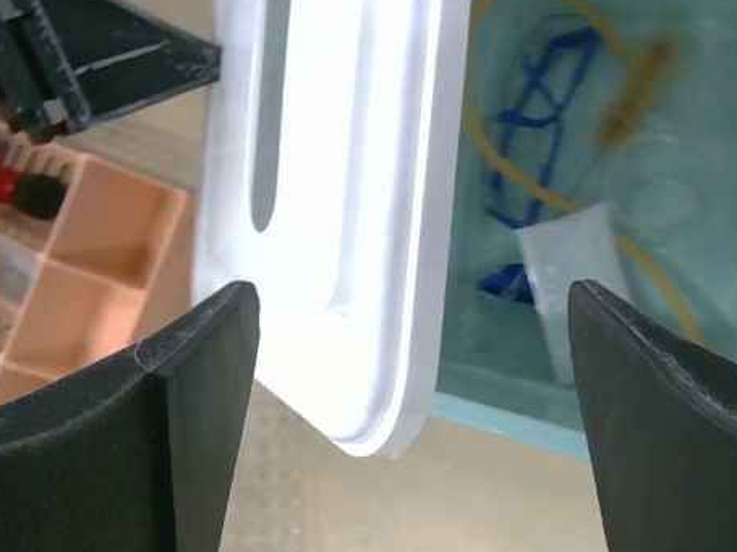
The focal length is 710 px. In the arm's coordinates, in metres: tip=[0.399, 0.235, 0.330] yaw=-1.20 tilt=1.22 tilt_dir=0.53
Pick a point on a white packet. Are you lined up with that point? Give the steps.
White packet: at (566, 243)
Where the gripper would land if it went straight down: (613, 382)
Offset right in the image: about -0.016 m
Offset up in the image: about 0.077 m
Image right, in the arm's axes = (cos(yaw), sin(yaw)) = (cos(-1.20), sin(-1.20)) = (0.362, -0.932)
Image up, in the arm's axes = (-sin(yaw), cos(yaw)) = (0.932, 0.362)
Move = offset right * image right + offset up * image up = -0.016 * (0.362, -0.932) + 0.077 * (0.932, 0.362) = (0.066, 0.043) m
Target = tip + move = (0.399, 0.235) + (0.066, 0.043) = (0.465, 0.278) m
Distance to move = sqrt(0.066^2 + 0.043^2) = 0.079 m
Lined up (within 0.02 m)? 0.079 >= 0.02, so no
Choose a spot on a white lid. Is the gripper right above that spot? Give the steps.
White lid: at (347, 258)
Where the gripper would land if it went straight down: (613, 382)
Offset right in the image: about -0.041 m
Offset up in the image: about 0.021 m
Image right, in the arm's axes = (cos(yaw), sin(yaw)) = (cos(-1.20), sin(-1.20)) = (0.362, -0.932)
Image up, in the arm's axes = (-sin(yaw), cos(yaw)) = (0.932, 0.362)
Move = offset right * image right + offset up * image up = -0.041 * (0.362, -0.932) + 0.021 * (0.932, 0.362) = (0.005, 0.046) m
Target = tip + move = (0.399, 0.235) + (0.005, 0.046) = (0.404, 0.281) m
Distance to move = sqrt(0.005^2 + 0.046^2) = 0.046 m
Lined up (within 0.02 m)? 0.046 >= 0.02, so no
